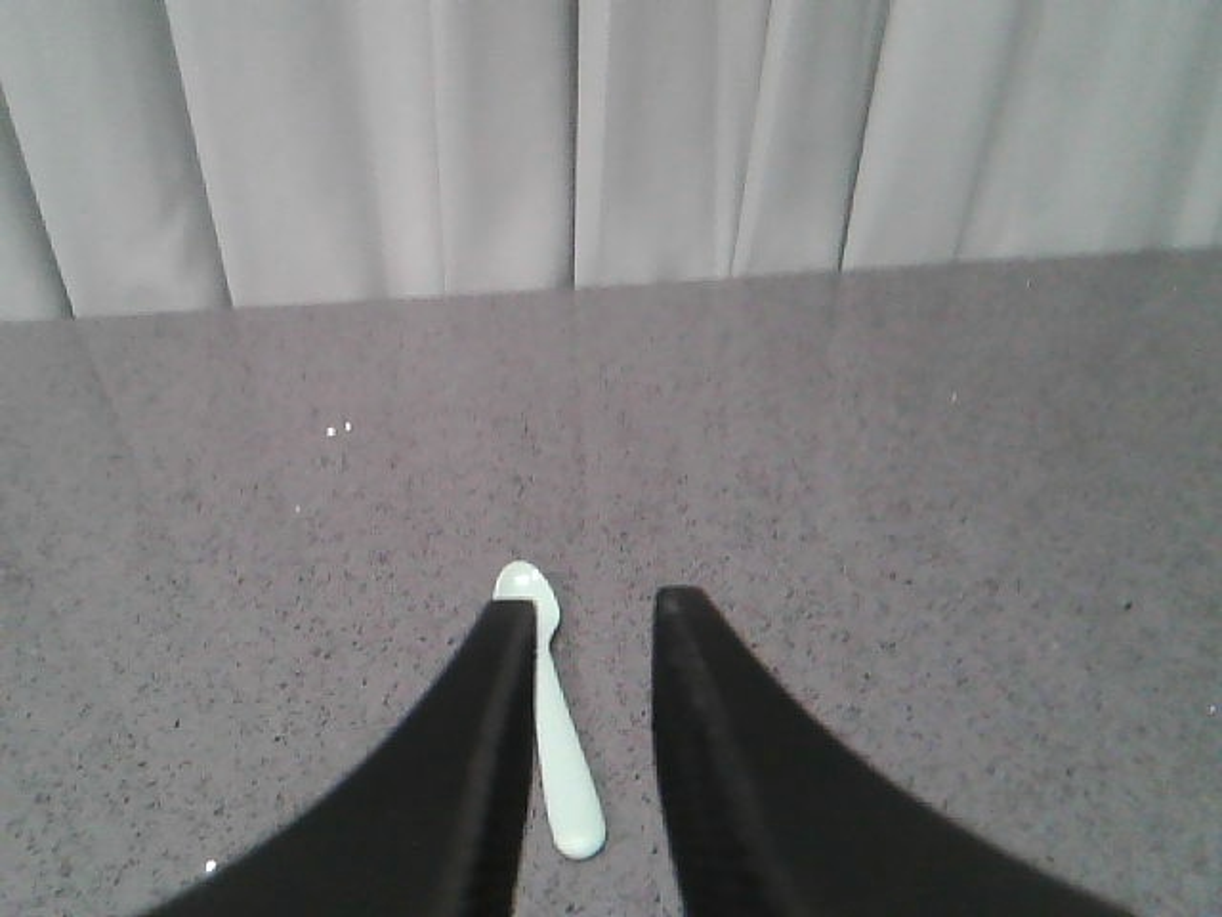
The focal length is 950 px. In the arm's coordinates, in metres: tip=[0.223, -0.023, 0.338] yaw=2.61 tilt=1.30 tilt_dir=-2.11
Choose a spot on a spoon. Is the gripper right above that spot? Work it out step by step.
Spoon: at (569, 797)
Going straight down, the gripper lands: below the image
Gap right in the image ≈ 0.001 m
Gap up in the image ≈ 0.144 m
Image right, in the arm's axes = (cos(yaw), sin(yaw)) = (cos(2.61), sin(2.61)) = (-0.862, 0.507)
Image up, in the arm's axes = (-sin(yaw), cos(yaw)) = (-0.507, -0.862)
Move = gap right × image right + gap up × image up = 0.001 × (-0.862, 0.507) + 0.144 × (-0.507, -0.862) = (-0.074, -0.124) m
Goal = tip + move = (0.223, -0.023) + (-0.074, -0.124) = (0.149, -0.147) m
Distance to move = √((-0.074)² + (-0.124)²) = 0.144 m
Lined up (within 0.02 m)? 0.144 ≥ 0.02, so no
